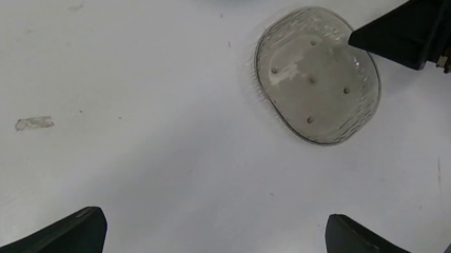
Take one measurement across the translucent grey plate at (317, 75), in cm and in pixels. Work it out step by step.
Actual span ≈ 15.1 cm
Opposite edges: (277, 20), (358, 129)
Span in pixels = sqrt((358 - 277)^2 + (129 - 20)^2) = 136 px
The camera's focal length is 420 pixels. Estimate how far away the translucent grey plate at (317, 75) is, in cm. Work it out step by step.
Depth = focal length * actual span / span in pixels = 420 * 15.1 / 136 = 46.6 cm
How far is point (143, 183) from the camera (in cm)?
37.8
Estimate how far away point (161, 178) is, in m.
0.384
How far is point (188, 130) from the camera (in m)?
0.400
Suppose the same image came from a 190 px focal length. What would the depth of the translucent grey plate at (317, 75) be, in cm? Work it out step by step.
Depth = focal length * actual span / span in pixels = 190 * 15.1 / 136 = 21.1 cm
